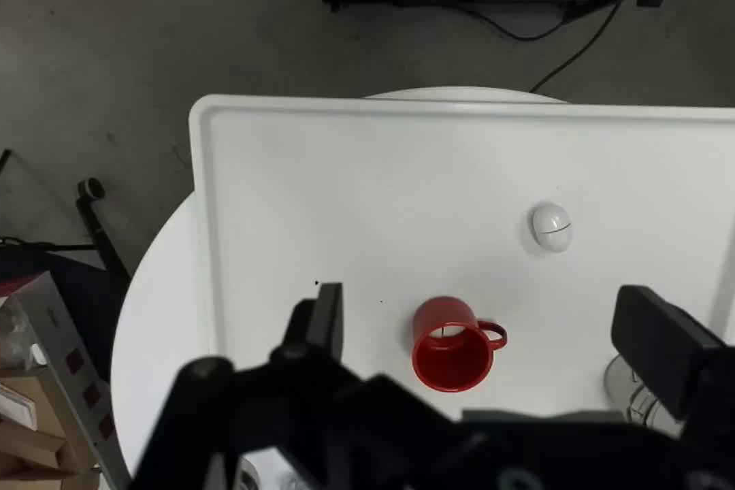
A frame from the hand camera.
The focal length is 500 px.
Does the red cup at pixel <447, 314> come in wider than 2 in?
Yes.
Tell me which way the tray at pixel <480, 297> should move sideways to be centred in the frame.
left
